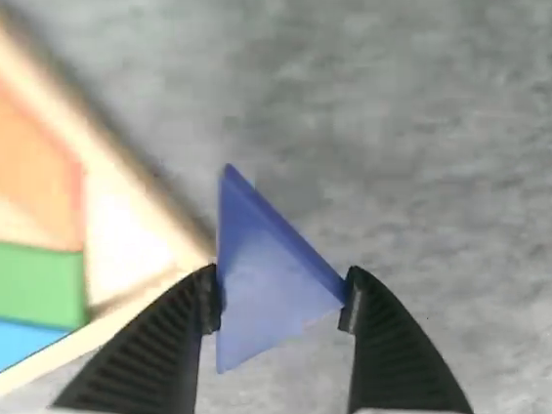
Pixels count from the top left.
Camera distance of the blue triangle at pixel [262, 269]?
1) 0.115 m
2) 0.251 m
1
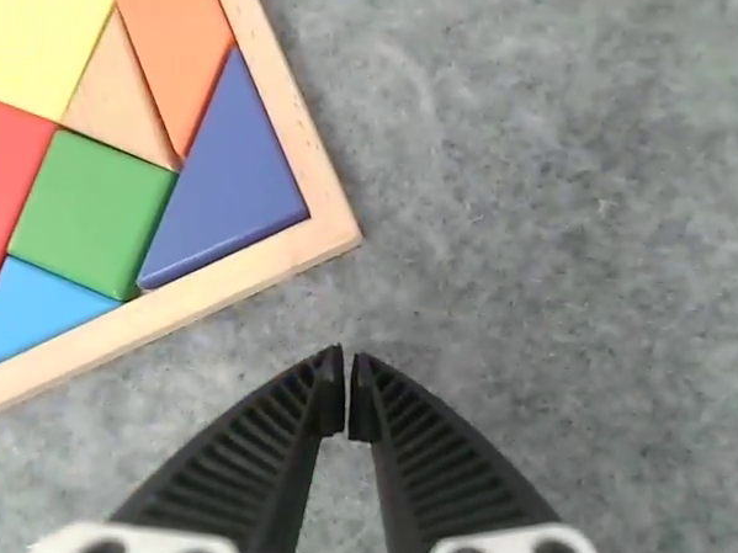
Camera distance of the small tan triangle at pixel [107, 100]?
1) 0.146 m
2) 0.274 m
3) 0.078 m
1
